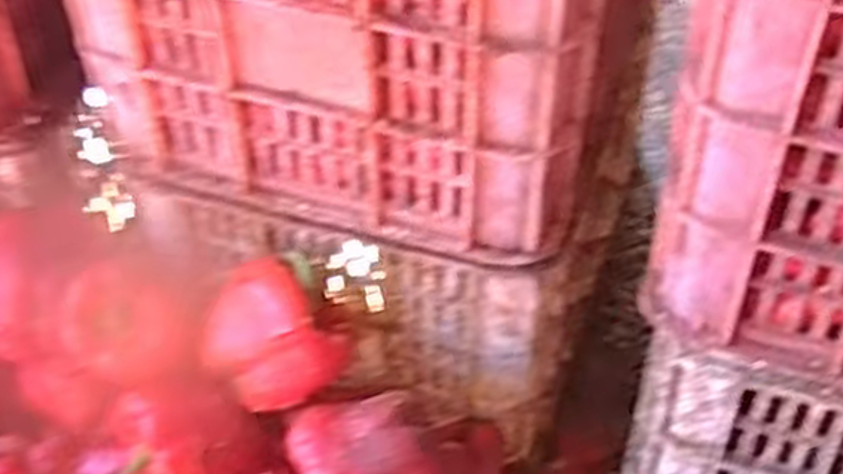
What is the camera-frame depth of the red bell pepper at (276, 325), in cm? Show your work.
Edges: (227, 274), (331, 386)
Physical size across the view: about 11.0 cm
Size in the image = sqrt((331 - 227)^2 + (386 - 274)^2) = 153 px
Focal length: about 1130 px
Depth = focal length * physical size / size in the image = 1130 * 11.0 / 153 = 81.2 cm
